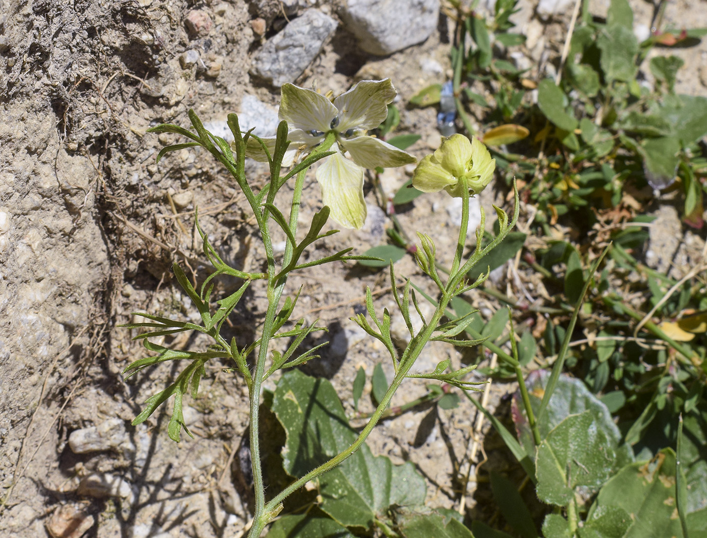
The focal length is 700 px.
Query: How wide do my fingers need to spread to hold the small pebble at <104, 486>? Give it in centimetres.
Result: 0.7 cm
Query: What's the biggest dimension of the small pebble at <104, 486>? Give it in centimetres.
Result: 1.5 cm
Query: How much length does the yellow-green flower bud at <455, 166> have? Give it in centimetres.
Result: 2.1 cm
